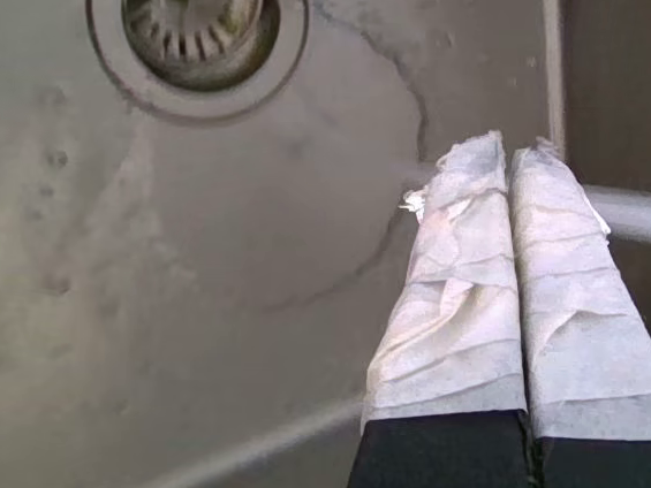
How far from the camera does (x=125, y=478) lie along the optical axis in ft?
1.51

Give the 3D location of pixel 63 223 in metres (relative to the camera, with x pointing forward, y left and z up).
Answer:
(0.413, 0.133, 0.011)

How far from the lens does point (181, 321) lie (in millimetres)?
452

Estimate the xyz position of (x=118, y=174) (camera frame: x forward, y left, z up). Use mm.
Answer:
(418, 108, 38)

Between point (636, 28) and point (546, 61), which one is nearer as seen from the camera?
point (636, 28)

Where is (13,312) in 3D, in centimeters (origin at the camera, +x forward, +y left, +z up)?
(41.3, 15.7, -3.4)

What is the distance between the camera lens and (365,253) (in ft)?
1.61

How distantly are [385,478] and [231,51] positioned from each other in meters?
0.38

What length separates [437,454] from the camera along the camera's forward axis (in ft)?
0.26

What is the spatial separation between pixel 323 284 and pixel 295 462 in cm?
11.0

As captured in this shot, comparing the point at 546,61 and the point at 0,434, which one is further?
the point at 546,61

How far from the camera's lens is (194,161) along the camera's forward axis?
0.43 meters

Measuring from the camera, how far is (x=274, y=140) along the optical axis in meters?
0.45

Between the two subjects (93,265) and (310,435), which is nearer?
(93,265)

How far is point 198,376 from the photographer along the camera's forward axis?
464 mm

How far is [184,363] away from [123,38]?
0.19 meters

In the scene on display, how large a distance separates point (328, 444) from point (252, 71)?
23.5cm

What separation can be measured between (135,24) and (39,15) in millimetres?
45

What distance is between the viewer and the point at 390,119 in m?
0.48

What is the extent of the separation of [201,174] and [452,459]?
0.37 m

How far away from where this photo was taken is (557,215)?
0.343 feet
